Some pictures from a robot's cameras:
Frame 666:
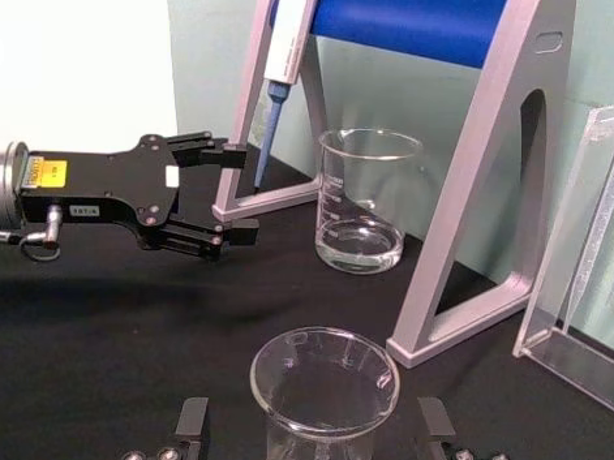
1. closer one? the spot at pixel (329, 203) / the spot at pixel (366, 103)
The spot at pixel (329, 203).
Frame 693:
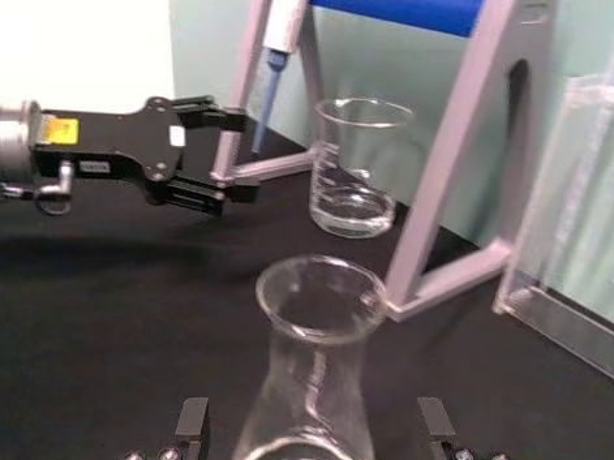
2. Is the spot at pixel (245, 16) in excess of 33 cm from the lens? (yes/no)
Yes.
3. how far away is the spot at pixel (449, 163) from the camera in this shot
~35.7 cm.
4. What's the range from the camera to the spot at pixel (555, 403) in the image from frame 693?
~33.4 cm.
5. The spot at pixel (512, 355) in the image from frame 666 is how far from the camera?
~38.9 cm.
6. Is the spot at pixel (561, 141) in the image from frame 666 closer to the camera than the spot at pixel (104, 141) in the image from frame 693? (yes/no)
No.
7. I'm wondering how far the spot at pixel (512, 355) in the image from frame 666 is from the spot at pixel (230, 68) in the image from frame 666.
~61.7 cm.
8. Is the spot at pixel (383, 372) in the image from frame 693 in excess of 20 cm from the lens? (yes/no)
Yes.
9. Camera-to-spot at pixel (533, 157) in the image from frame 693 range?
~41.9 cm.
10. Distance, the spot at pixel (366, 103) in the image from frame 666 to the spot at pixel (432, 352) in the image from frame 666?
~31.0 cm.
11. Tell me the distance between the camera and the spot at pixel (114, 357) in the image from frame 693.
~33.8 cm.
